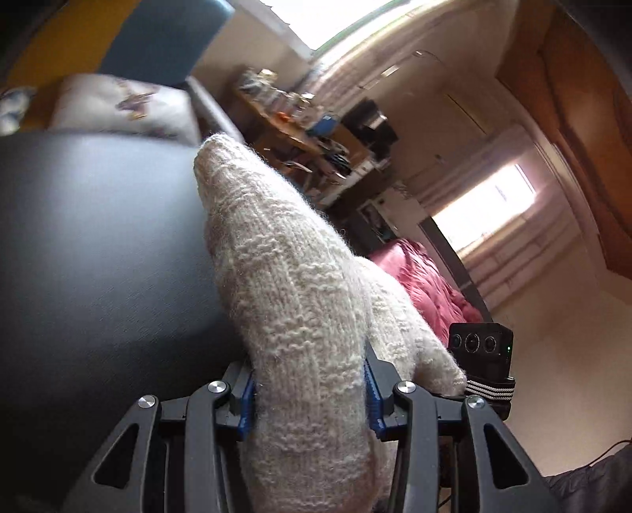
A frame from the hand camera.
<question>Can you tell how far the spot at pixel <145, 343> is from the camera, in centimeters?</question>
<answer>The z-distance from the camera to the spot at pixel <145, 343> is 15.7cm.</answer>
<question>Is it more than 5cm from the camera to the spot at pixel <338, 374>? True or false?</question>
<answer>True.</answer>
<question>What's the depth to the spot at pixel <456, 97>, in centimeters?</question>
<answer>The spot at pixel <456, 97> is at a depth of 190.6cm.</answer>
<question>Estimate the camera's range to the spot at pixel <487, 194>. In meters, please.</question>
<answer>Looking through the camera, the spot at pixel <487, 194> is about 2.171m away.</answer>
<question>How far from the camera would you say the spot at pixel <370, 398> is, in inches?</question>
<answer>In camera coordinates, the spot at pixel <370, 398> has a depth of 3.3in.</answer>
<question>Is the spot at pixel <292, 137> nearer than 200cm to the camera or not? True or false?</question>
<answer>True.</answer>
